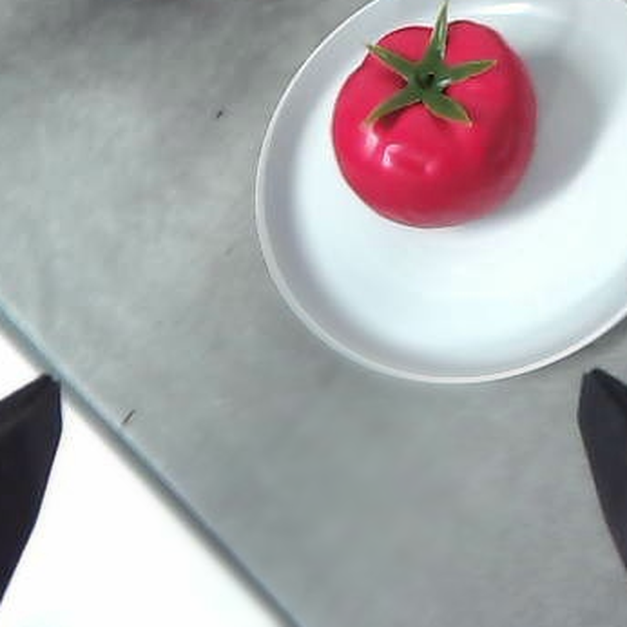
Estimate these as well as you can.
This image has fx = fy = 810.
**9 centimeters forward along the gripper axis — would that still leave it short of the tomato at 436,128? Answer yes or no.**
Yes.

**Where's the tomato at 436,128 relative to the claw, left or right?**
right

